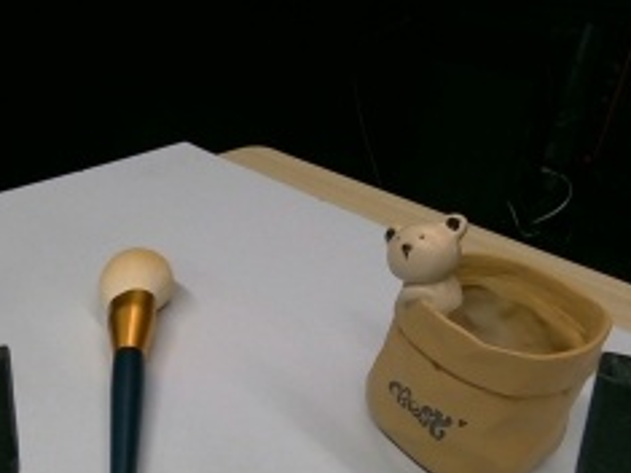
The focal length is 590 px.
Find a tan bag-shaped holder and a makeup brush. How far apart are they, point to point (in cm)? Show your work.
Tan bag-shaped holder: pixel (481, 369), depth ~ 21.1 cm
Makeup brush: pixel (138, 286), depth ~ 34.1 cm
Offset in the image plane ~ 15.1 cm
Depth offset = 34.1 - 21.1 = 13.0 cm
Total distance = sqrt(offset in the image plane**2 + depth offset**2) = sqrt(15.1**2 + 13.0**2) = 19.9 cm
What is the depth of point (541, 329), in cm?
25.1
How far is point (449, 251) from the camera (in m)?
0.221
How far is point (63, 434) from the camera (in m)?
0.281
